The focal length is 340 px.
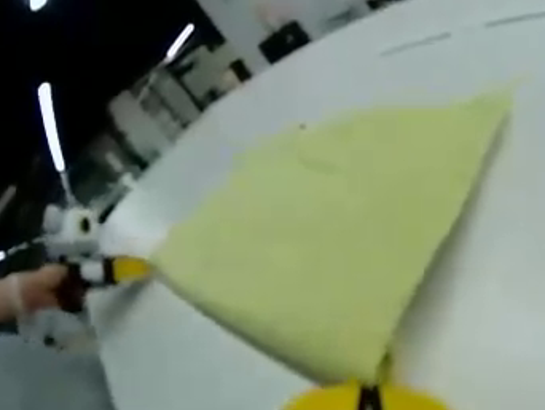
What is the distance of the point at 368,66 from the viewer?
0.47 m

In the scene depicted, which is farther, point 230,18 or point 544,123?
point 230,18

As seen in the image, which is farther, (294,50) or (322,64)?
(294,50)

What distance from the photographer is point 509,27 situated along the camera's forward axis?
11.19 inches

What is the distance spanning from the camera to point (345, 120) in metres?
0.32

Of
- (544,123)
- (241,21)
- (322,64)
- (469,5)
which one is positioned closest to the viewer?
(544,123)

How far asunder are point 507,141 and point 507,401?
153mm

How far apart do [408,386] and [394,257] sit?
0.201ft

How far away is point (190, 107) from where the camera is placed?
621.6 centimetres

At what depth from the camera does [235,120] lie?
855 mm

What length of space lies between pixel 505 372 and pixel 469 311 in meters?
0.03

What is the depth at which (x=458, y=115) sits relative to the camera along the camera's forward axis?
7.97 inches

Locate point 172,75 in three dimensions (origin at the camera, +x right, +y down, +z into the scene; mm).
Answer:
(-2031, -2437, 5931)

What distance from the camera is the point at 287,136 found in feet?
1.34

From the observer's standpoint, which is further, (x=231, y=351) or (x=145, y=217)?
(x=145, y=217)

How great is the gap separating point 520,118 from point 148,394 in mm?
341

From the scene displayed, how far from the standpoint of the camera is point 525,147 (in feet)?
0.49

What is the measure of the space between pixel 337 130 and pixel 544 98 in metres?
0.19

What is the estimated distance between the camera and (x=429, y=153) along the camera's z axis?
0.610 ft

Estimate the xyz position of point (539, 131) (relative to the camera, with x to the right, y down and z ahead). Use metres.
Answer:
(0.154, -0.048, 0.148)

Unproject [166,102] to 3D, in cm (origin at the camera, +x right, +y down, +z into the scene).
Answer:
(-210.3, -191.2, 598.5)

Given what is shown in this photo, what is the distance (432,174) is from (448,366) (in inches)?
4.21

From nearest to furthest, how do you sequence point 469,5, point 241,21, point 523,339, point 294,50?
point 523,339
point 469,5
point 294,50
point 241,21
